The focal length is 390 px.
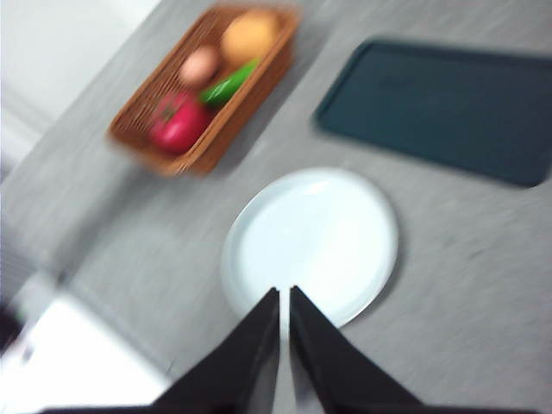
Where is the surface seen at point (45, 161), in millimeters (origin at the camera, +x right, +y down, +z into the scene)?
(-431, -80, 709)

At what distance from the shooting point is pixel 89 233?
0.571 meters

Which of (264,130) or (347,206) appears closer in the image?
(347,206)

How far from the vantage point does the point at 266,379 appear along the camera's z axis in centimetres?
9.1

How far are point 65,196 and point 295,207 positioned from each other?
41.2 centimetres

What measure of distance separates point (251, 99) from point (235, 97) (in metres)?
0.042

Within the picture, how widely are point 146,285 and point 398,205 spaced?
0.317 metres

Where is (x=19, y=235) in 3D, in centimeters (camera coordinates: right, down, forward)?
(-42.8, 4.7, 63.5)

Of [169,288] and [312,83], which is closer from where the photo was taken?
[169,288]

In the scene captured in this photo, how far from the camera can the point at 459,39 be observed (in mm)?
478

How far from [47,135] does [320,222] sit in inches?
24.12

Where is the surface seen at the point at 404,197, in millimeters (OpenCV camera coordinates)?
(127, -9, 408)

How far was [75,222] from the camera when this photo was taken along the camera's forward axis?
596 mm

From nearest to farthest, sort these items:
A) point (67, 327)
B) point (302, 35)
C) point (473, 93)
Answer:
point (473, 93) < point (67, 327) < point (302, 35)

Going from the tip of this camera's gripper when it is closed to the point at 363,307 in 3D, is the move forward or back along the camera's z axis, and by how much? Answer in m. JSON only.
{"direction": "forward", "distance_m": 0.235}

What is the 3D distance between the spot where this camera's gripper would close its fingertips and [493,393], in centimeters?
26.8

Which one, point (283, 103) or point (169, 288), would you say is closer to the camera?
point (169, 288)

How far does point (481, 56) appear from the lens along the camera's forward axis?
449mm

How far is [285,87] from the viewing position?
55.9 cm

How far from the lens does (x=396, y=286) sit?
1.207 ft

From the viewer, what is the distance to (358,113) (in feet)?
1.576

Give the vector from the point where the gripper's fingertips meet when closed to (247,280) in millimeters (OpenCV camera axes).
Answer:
(-39, 53, 303)

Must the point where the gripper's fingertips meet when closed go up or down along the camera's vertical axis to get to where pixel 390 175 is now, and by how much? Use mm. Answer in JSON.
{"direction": "up", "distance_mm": 63}

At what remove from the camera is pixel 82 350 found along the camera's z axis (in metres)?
0.474

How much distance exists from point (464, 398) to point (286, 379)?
0.152 meters

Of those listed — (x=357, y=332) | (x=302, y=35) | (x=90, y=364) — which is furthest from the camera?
(x=302, y=35)

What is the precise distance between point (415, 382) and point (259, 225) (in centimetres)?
22.7
